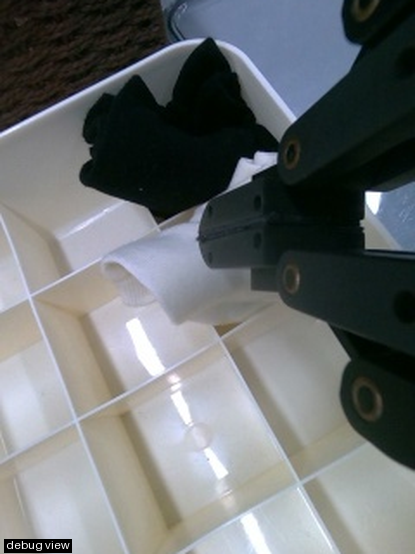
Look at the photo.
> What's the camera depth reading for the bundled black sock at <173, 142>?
The bundled black sock at <173, 142> sits about 14.3 centimetres away.
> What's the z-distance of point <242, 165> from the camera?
15.0 centimetres.
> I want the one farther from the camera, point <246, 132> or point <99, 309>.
I think point <99, 309>.
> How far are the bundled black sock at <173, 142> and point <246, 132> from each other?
It comes to 3.6 centimetres.
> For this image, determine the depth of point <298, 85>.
Depth: 24.1 centimetres.
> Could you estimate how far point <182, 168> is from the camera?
Approximately 14.6 centimetres.
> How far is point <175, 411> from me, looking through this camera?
Looks like 18.6 centimetres.
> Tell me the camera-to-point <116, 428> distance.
The camera is 17.5 centimetres from point <116, 428>.
